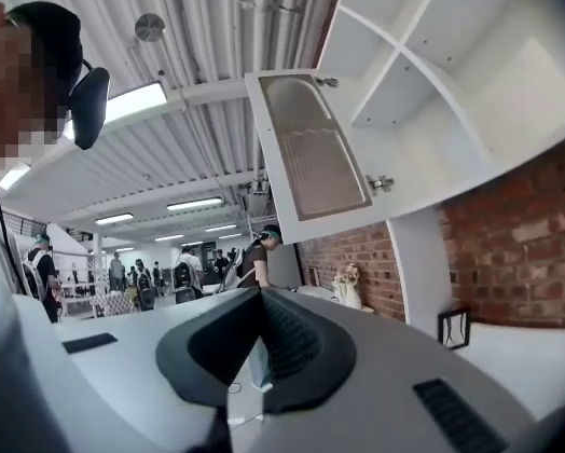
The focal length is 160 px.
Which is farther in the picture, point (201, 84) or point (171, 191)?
point (171, 191)

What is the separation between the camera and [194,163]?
2.501 m

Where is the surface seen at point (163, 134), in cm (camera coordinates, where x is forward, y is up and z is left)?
(163.8, 122.7, 157.7)

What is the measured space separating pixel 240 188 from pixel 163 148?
2.106 m

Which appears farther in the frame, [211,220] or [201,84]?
[211,220]

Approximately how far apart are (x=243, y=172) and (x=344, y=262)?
2751 mm

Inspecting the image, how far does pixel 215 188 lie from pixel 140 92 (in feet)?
8.204

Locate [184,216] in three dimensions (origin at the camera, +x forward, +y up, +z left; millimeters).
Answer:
(3982, 249, 2658)

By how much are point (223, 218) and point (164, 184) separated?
5.903 feet

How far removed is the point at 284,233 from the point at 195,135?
7.592 feet

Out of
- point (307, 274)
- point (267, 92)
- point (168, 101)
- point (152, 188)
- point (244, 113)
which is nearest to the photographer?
point (267, 92)

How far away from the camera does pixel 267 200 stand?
4.107m

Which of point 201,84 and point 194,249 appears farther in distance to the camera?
point 194,249

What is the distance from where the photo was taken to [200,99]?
117.6cm

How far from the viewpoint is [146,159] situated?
76.79 inches

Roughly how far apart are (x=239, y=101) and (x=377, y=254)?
2.039 metres

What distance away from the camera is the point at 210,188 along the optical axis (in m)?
3.177

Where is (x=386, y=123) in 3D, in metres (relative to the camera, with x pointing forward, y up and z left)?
(0.469, 0.349, -0.377)

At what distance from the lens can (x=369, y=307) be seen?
1017mm

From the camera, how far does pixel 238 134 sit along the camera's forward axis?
6.946 feet

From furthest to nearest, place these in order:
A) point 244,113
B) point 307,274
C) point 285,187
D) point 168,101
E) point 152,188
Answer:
point 152,188 → point 307,274 → point 244,113 → point 168,101 → point 285,187

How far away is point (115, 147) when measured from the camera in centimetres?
145.5

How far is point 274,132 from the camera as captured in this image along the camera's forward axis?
0.416 metres
